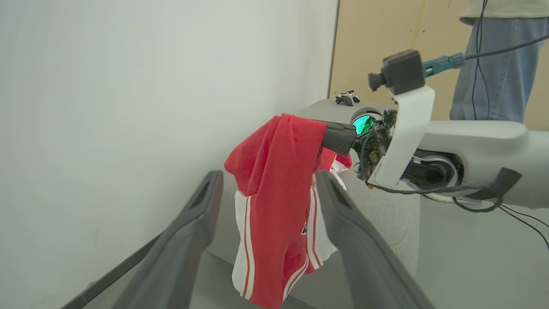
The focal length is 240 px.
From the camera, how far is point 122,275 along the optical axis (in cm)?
75.8

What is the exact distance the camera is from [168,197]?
85.4cm

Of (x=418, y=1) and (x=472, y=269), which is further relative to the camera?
(x=418, y=1)

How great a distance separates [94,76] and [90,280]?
595 millimetres

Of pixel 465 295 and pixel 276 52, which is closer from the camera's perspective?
pixel 465 295

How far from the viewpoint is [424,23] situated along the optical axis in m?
1.154

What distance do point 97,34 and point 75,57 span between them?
0.240 ft

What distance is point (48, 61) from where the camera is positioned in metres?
0.466

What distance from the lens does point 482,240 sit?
2.999ft

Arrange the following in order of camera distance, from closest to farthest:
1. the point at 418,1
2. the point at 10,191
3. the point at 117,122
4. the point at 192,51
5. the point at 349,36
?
the point at 10,191 < the point at 117,122 < the point at 192,51 < the point at 418,1 < the point at 349,36

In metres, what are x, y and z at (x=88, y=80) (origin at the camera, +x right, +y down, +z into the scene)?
(-0.449, -0.177, 0.542)

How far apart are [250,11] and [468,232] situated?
1.252 metres

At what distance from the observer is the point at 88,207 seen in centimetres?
63.0

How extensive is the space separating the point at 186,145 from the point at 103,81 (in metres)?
0.340

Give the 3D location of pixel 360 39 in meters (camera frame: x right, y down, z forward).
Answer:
(0.522, -0.696, 1.384)

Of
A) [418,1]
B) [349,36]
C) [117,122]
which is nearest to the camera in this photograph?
[117,122]

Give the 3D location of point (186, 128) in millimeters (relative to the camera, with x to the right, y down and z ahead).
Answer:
(-312, -95, 832)

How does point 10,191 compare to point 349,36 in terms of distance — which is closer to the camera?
point 10,191

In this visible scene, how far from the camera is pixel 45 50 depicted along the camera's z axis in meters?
0.457

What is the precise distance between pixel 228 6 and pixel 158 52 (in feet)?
1.050

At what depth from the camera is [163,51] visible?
0.671 metres

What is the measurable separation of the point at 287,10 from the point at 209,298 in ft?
4.013

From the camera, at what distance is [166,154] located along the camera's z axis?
0.797 m
